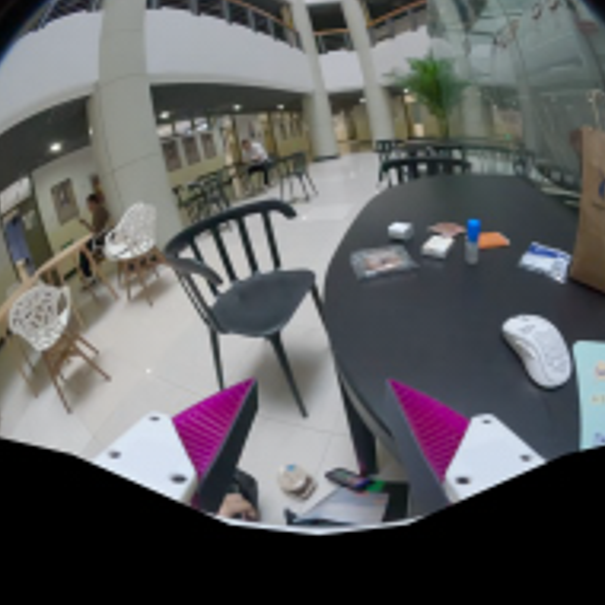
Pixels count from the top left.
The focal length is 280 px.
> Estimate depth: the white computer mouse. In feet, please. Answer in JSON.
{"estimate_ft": 0.7}
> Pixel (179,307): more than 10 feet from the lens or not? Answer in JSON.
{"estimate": false}
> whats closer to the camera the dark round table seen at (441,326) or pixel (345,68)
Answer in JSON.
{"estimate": "dark round table seen at (441,326)"}
